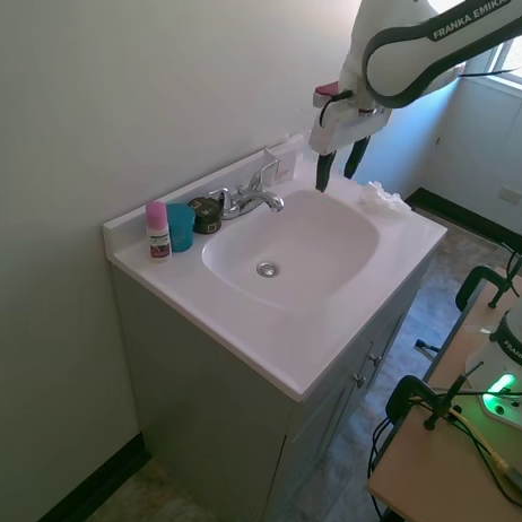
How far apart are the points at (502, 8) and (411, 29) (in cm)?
10.3
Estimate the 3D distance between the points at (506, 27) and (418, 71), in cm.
10.4
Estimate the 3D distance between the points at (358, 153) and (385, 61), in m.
0.283
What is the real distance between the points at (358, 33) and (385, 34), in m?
0.104
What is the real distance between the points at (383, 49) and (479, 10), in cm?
11.6
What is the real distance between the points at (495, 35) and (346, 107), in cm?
25.6
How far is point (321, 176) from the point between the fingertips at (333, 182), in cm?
6.1
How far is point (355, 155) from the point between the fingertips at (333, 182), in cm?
6.6
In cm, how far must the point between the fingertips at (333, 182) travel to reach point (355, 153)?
6.9
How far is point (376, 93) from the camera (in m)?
0.605
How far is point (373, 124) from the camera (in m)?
0.809
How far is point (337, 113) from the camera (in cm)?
70.1
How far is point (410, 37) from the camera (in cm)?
55.1
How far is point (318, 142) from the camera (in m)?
0.729
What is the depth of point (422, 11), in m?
0.623
